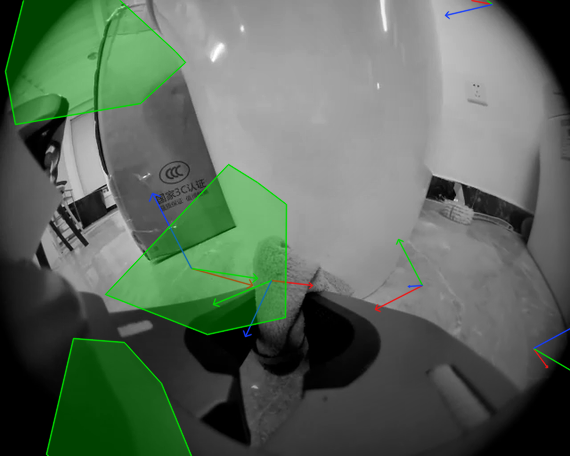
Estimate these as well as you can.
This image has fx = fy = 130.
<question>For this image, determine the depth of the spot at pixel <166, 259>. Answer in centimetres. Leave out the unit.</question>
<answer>24.6</answer>
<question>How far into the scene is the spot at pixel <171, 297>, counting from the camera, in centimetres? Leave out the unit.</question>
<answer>17.2</answer>
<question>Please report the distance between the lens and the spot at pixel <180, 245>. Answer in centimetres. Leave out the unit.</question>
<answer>25.9</answer>
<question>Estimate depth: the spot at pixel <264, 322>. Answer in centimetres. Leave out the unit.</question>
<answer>7.8</answer>
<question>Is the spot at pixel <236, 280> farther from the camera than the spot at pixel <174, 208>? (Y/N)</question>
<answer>N</answer>
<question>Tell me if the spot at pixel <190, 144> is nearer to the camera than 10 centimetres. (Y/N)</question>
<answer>N</answer>
